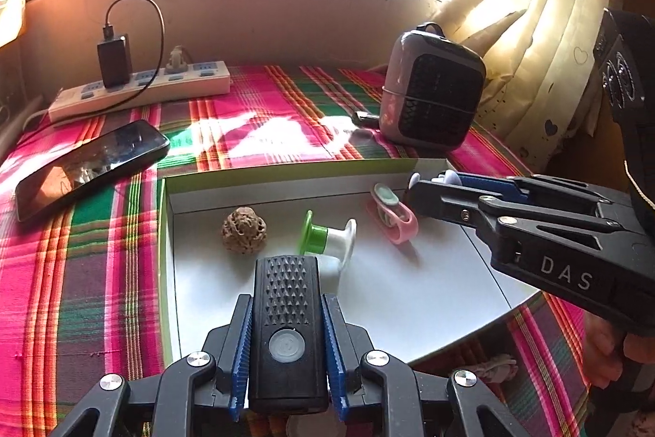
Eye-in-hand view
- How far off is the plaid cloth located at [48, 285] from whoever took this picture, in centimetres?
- Estimated at 15.3 cm.
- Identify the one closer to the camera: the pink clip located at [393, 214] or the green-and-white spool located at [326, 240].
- Pretty sure it's the green-and-white spool.
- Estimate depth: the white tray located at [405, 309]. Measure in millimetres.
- The white tray located at [405, 309] sits about 175 mm away.
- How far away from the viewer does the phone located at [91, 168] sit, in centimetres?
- Looks like 21.7 cm.
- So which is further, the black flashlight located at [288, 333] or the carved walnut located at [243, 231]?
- The carved walnut is more distant.
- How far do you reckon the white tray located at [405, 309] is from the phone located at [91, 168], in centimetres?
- Approximately 27.6 cm.
